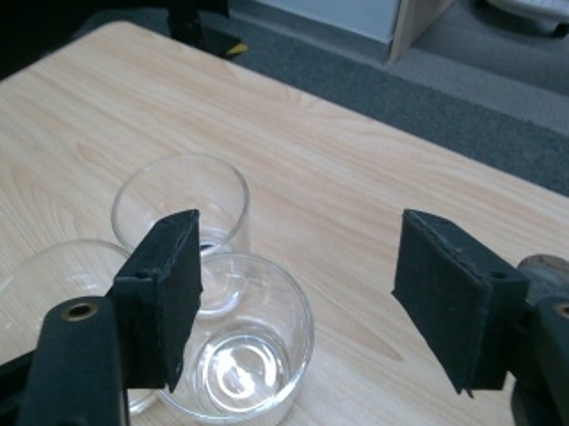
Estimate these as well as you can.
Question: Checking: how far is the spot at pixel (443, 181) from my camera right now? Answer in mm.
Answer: 320 mm

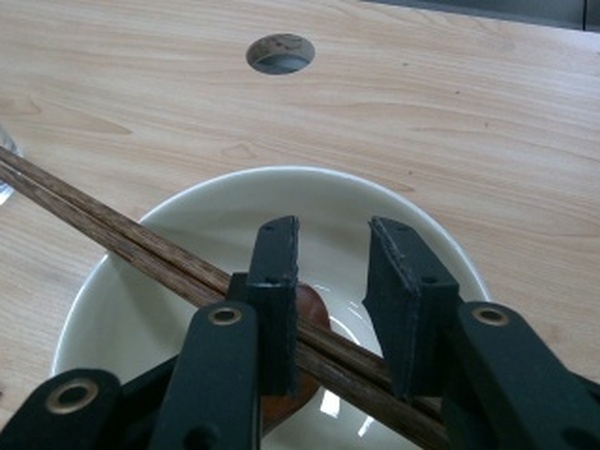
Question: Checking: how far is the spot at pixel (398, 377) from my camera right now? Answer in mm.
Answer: 80 mm

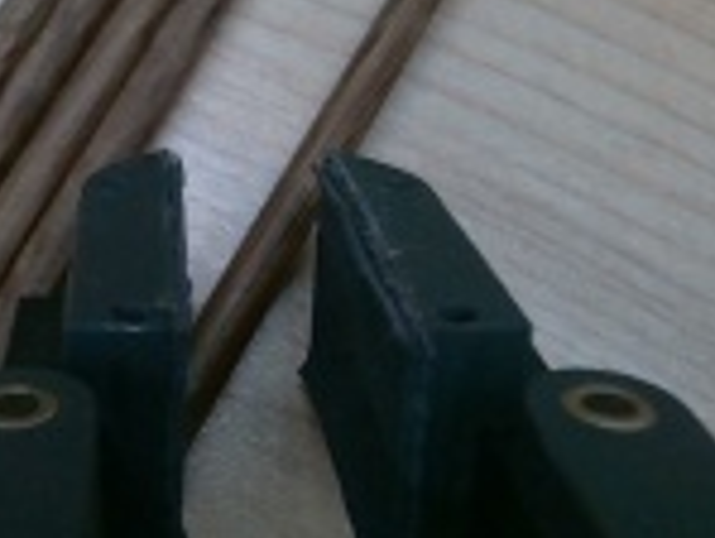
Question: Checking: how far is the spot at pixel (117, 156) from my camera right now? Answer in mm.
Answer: 113 mm

